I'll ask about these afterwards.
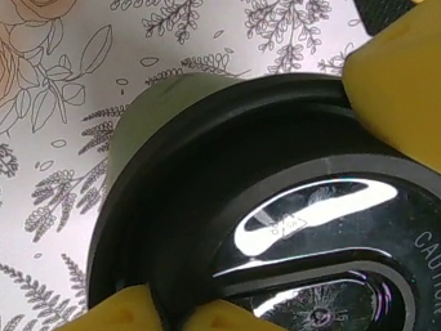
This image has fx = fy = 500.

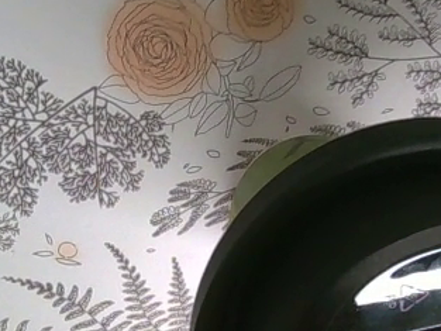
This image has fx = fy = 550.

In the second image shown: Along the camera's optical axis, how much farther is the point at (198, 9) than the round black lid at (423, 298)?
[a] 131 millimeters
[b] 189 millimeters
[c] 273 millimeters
[a]
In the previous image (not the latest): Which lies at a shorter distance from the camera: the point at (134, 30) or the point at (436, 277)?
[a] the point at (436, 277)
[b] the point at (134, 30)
[a]
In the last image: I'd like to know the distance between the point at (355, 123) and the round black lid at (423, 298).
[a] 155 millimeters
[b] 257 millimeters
[a]
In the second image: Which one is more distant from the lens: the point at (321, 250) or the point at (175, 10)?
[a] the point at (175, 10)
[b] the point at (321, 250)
[a]
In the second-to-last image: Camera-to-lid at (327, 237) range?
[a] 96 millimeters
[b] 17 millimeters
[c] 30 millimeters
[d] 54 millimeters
[a]
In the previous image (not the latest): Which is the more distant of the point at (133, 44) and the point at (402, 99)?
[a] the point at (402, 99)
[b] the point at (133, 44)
[b]
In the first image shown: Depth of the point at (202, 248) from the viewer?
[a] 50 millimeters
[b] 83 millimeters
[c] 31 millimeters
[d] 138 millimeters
[b]
